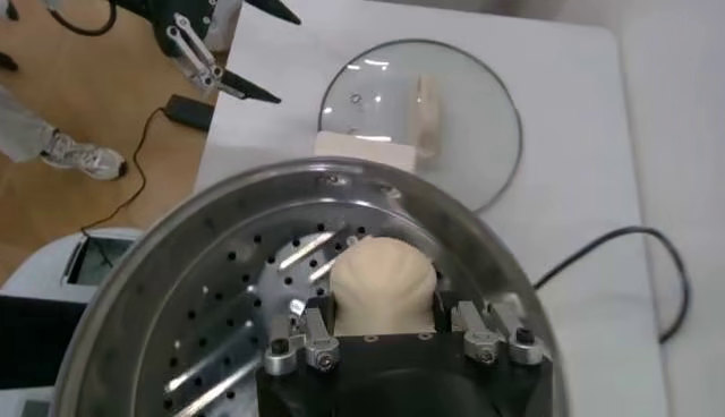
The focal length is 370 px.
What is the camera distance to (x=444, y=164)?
48.9 cm

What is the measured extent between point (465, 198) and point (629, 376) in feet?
0.924

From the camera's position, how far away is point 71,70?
4.719ft

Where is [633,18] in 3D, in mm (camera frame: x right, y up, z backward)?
(400, 294, -551)

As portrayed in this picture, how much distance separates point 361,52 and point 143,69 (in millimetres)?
1296

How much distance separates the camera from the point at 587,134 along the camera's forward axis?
1.685 feet

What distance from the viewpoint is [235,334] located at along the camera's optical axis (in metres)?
0.293

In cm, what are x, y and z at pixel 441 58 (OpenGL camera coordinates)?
(11.0, 22.8, -54.0)

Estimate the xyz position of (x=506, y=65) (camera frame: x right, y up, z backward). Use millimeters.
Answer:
(207, 220, -543)

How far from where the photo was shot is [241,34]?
56.2cm

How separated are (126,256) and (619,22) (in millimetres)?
733

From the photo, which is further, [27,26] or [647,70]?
[27,26]

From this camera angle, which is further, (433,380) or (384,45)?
(384,45)

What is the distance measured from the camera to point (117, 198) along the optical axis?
1267 millimetres

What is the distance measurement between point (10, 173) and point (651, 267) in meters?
1.807

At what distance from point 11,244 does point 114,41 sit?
855 millimetres

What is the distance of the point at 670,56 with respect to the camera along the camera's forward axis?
1.573 feet

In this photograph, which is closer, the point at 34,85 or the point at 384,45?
the point at 384,45

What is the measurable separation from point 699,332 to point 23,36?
2203 mm

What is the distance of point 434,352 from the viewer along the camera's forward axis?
0.149 metres

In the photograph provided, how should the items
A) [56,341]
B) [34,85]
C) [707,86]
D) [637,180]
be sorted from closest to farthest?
1. [707,86]
2. [637,180]
3. [56,341]
4. [34,85]

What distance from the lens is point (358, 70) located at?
1.751ft

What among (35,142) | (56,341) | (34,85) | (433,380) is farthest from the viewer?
(34,85)
